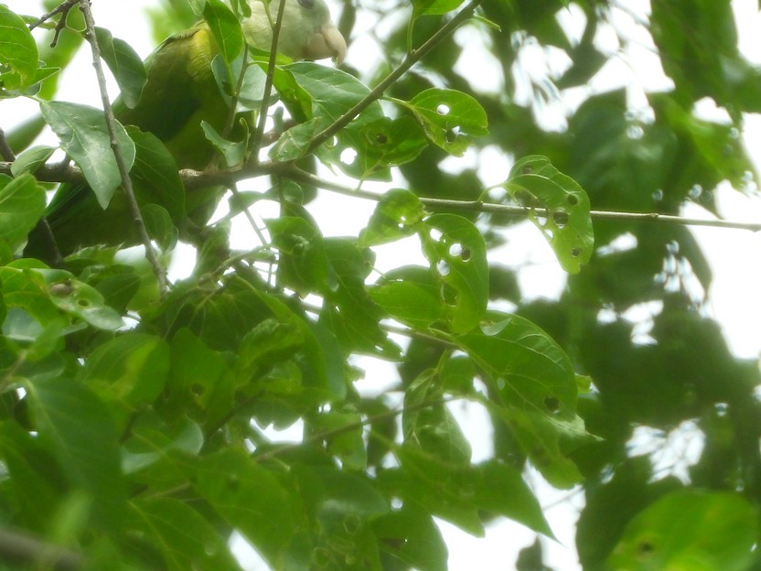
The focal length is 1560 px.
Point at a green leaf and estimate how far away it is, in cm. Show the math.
Pixel: (466, 490)
Opposite edges: (393, 472), (542, 511)
Span in pixels = √((542 - 393)² + (511 - 472)²) = 154 px
Real span ≈ 5.6 cm
Depth = focal length · real span / span in pixels = 1560 · 5.6 / 154 = 56.7 cm
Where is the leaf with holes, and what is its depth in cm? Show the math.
Pixel: (457, 267)
Opposite edges: (443, 213), (474, 328)
Span in pixels = √((474 - 443)² + (328 - 213)²) = 119 px
Real span ≈ 5.0 cm
Depth = focal length · real span / span in pixels = 1560 · 5.0 / 119 = 65.5 cm
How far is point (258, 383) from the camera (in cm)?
57.7
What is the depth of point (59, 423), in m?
0.510
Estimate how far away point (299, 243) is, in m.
0.647
